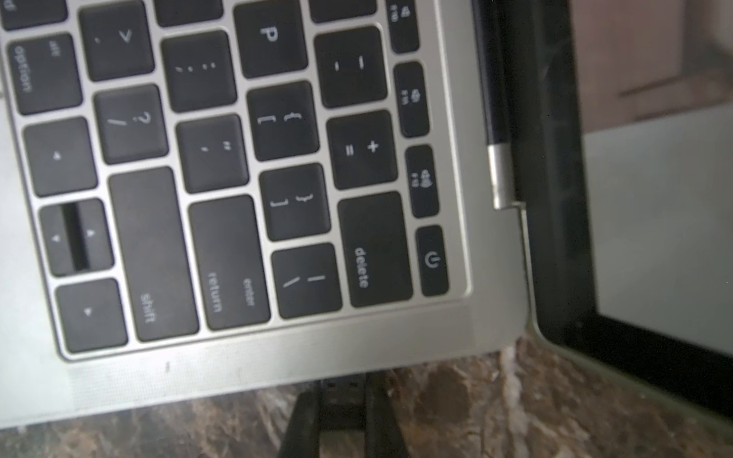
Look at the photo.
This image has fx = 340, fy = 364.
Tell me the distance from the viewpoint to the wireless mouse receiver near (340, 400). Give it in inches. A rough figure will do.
Approx. 4 inches
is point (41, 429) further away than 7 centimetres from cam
Yes
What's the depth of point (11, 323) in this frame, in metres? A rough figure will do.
Approx. 0.08 metres
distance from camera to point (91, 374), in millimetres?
Approx. 84 millimetres
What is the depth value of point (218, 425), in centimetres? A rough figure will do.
Approx. 10 centimetres
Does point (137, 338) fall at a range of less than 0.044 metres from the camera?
No
